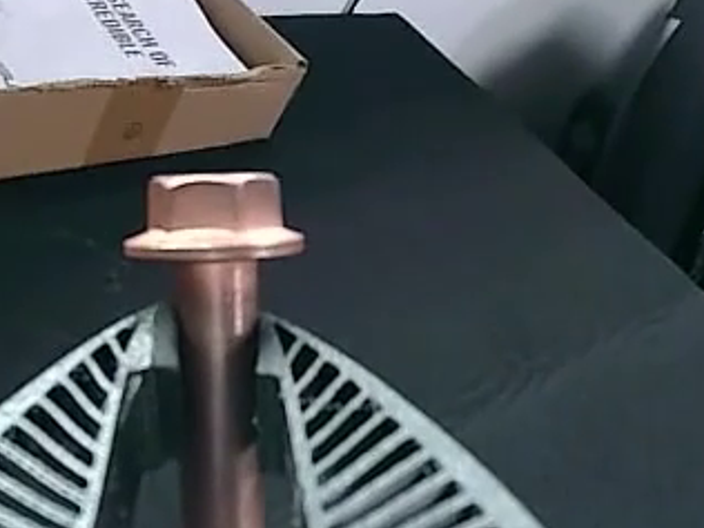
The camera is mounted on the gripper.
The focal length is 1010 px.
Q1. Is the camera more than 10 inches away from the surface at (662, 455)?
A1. yes

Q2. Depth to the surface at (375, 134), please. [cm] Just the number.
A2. 56.2

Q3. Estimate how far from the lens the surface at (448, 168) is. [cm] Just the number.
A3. 57.3

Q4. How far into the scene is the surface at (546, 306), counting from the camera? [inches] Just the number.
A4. 20.7

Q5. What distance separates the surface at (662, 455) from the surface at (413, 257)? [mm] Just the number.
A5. 147

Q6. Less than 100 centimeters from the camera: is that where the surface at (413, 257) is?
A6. yes

